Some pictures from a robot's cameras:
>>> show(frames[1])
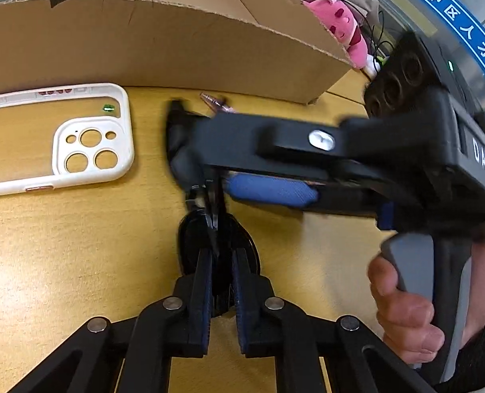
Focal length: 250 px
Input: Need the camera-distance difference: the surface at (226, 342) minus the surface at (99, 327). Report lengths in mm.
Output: Subtracting the depth of the surface at (99, 327) from that of the surface at (226, 342) gives 75 millimeters.
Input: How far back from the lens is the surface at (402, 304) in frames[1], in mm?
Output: The range from the camera to the surface at (402, 304) in frames[1] is 96 millimeters.
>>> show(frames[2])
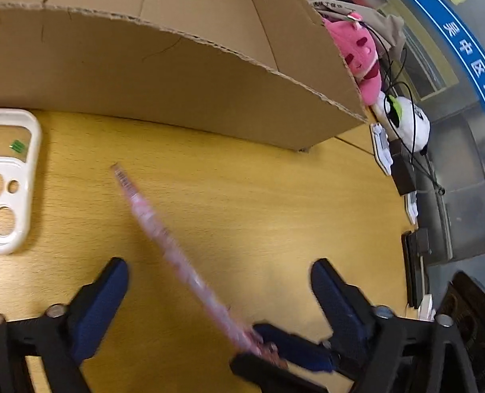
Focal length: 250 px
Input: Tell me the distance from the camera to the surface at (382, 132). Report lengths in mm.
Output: The range from the camera to the surface at (382, 132) is 471 millimeters.
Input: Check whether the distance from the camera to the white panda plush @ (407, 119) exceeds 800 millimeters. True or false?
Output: false
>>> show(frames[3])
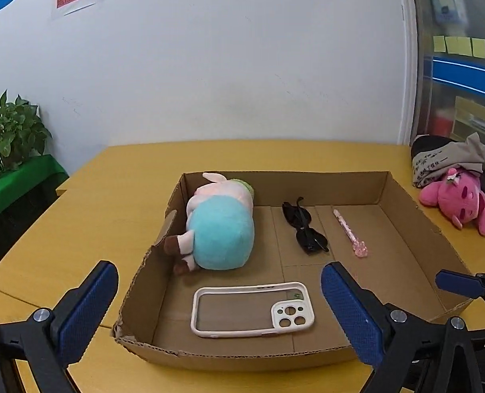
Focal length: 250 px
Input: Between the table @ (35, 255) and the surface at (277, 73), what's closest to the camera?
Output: The nearer to the camera, of the table @ (35, 255) and the surface at (277, 73), is the table @ (35, 255).
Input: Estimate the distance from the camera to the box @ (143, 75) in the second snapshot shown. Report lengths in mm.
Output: The z-distance from the camera to the box @ (143, 75) in the second snapshot shown is 100 millimeters.
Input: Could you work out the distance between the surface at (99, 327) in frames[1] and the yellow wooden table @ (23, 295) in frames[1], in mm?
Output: In the real scene, the surface at (99, 327) in frames[1] and the yellow wooden table @ (23, 295) in frames[1] are separated by 81 millimeters, point to point.
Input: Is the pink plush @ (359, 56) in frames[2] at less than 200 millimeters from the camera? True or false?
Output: false
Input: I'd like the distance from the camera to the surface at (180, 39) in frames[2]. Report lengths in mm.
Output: From the lens, the surface at (180, 39) in frames[2] is about 82 millimeters away.
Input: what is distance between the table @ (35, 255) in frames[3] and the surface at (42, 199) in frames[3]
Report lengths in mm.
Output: Between the table @ (35, 255) in frames[3] and the surface at (42, 199) in frames[3], the distance is 872 millimeters.
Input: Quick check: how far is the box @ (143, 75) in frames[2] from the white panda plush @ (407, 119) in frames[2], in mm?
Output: The box @ (143, 75) in frames[2] and the white panda plush @ (407, 119) in frames[2] sit about 621 millimeters from each other.
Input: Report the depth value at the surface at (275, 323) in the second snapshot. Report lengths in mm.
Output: The estimated depth of the surface at (275, 323) in the second snapshot from the camera is 176 millimeters.
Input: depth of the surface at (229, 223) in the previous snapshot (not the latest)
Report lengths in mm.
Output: The surface at (229, 223) in the previous snapshot (not the latest) lies at roughly 171 millimeters from the camera.
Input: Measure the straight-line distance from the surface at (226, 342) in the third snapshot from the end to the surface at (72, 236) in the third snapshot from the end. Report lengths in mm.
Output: A straight line from the surface at (226, 342) in the third snapshot from the end to the surface at (72, 236) in the third snapshot from the end would be 112 millimeters long.
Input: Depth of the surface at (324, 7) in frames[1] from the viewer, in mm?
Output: The distance between the camera and the surface at (324, 7) in frames[1] comes out to 397 millimeters.
